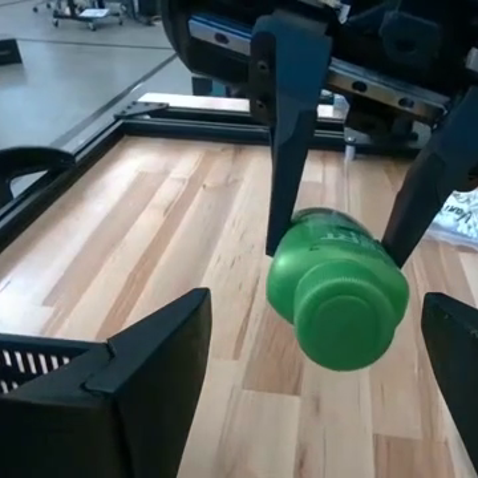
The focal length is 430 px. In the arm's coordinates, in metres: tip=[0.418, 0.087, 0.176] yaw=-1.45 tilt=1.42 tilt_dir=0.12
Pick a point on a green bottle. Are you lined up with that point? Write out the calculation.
Green bottle: at (336, 280)
Spot straight below the gripper: (318, 318)
Gap right in the picture ~ 0.002 m
Gap up in the picture ~ -0.010 m, after correcting for the viewing angle (in raw pixels, the point is above the landing spot)
Picture right, in the arm's axes = (cos(yaw), sin(yaw)) = (cos(-1.45), sin(-1.45)) = (0.121, -0.993)
Picture up, in the arm's axes = (-sin(yaw), cos(yaw)) = (0.993, 0.121)
Move = gap right * picture right + gap up * picture up = 0.002 * (0.121, -0.993) + (-0.010) * (0.993, 0.121) = (-0.010, -0.003) m
Goal = tip + move = (0.418, 0.087) + (-0.010, -0.003) = (0.408, 0.084) m
Length of the move = sqrt((-0.010)**2 + (-0.003)**2) = 0.010 m
Lined up (within 0.02 m)? 0.010 < 0.02, so yes
